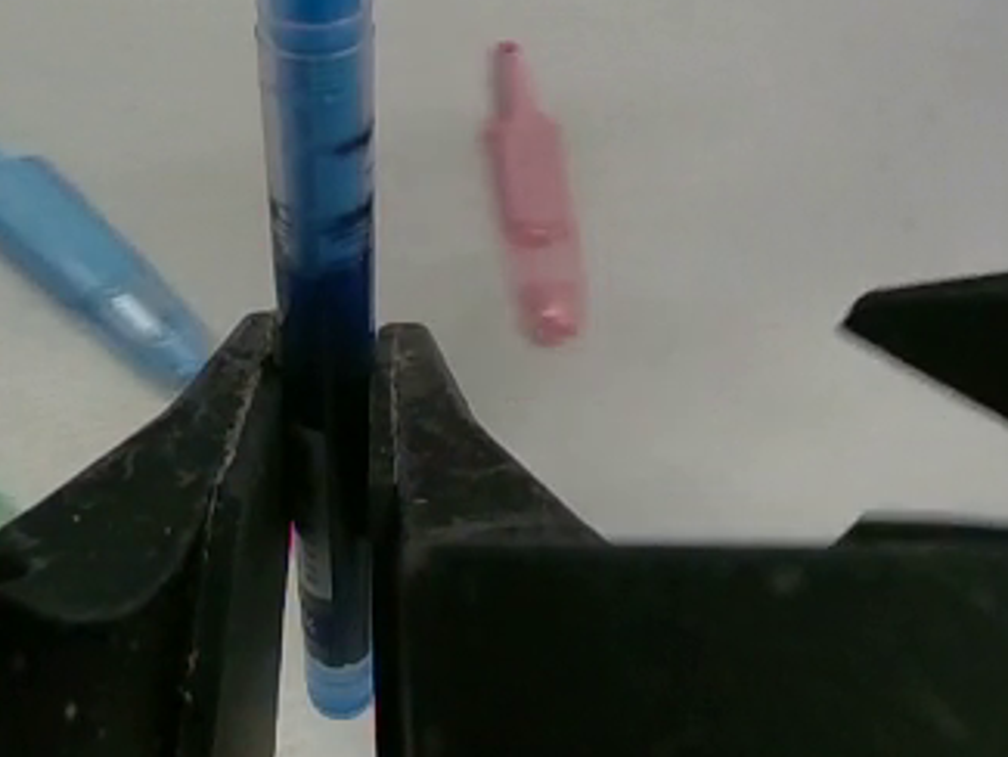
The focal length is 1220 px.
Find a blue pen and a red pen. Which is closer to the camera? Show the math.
Blue pen: at (23, 206), depth ≈ 34.8 cm
Red pen: at (525, 150), depth ≈ 45.1 cm
Depths: 34.8 < 45.1
Closer: blue pen
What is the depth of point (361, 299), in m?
0.121
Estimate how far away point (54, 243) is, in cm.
34.9
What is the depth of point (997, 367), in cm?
28.0
